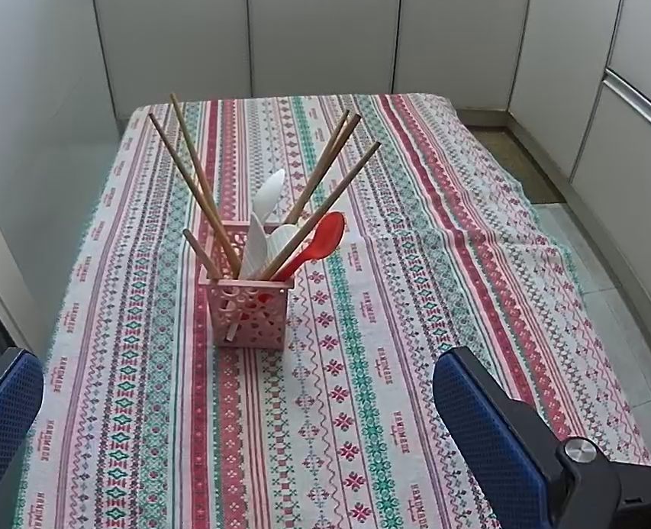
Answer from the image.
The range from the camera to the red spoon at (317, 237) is 14.2 inches.
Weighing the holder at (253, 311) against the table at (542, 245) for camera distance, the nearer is the holder.
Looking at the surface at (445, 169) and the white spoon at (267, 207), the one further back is the surface at (445, 169).
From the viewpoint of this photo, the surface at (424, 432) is 15.8 inches away.
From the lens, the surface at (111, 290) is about 18.7 inches away.
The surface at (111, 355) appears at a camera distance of 16.6 inches.
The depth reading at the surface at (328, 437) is 15.5 inches.
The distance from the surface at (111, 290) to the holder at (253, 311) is 7.2 inches.
